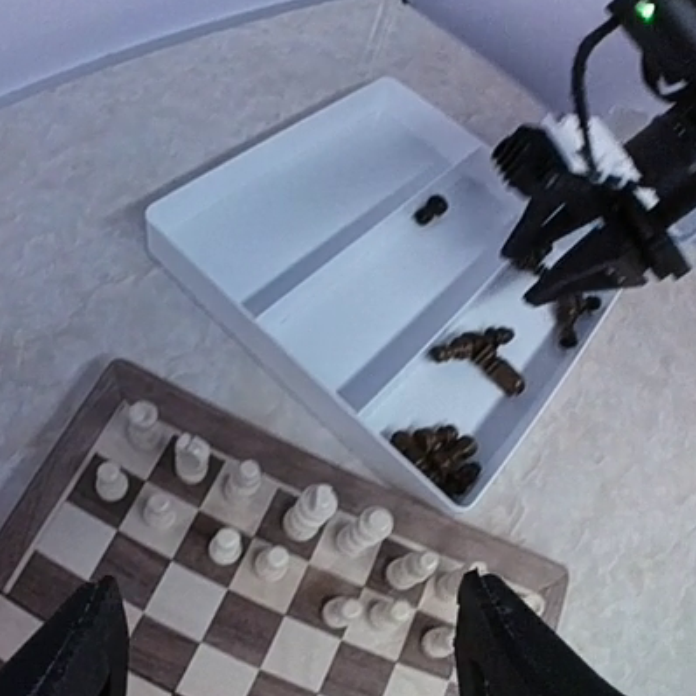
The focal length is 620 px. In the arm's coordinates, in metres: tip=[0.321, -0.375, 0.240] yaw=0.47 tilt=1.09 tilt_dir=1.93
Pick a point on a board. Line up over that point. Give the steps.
Board: at (231, 646)
Spot straight below the gripper: (207, 662)
Error right in the picture ≈ 0.012 m
Error up in the picture ≈ 0.008 m
Picture right, in the arm's axes = (cos(yaw), sin(yaw)) = (cos(0.47), sin(0.47)) = (0.892, 0.453)
Picture up, in the arm's axes = (-sin(yaw), cos(yaw)) = (-0.453, 0.892)
Move = error right · picture right + error up · picture up = 0.012 · (0.892, 0.453) + 0.008 · (-0.453, 0.892) = (0.007, 0.013) m
Goal = tip + move = (0.321, -0.375) + (0.007, 0.013) = (0.328, -0.362) m
Length of the move = √(0.007² + 0.013²) = 0.015 m
Lined up already (within 0.02 m)? 0.015 < 0.02, so yes
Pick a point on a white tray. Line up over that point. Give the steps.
White tray: at (298, 242)
Spot straight below the gripper: (207, 662)
Error right in the picture ≈ 0.055 m
Error up in the picture ≈ 0.275 m
Picture right, in the arm's axes = (cos(yaw), sin(yaw)) = (cos(0.47), sin(0.47)) = (0.892, 0.453)
Picture up, in the arm's axes = (-sin(yaw), cos(yaw)) = (-0.453, 0.892)
Move = error right · picture right + error up · picture up = 0.055 · (0.892, 0.453) + 0.275 · (-0.453, 0.892) = (-0.076, 0.270) m
Goal = tip + move = (0.321, -0.375) + (-0.076, 0.270) = (0.245, -0.105) m
Length of the move = √((-0.076)² + 0.270²) = 0.280 m
Lined up already (within 0.02 m)? 0.280 ≥ 0.02, so no
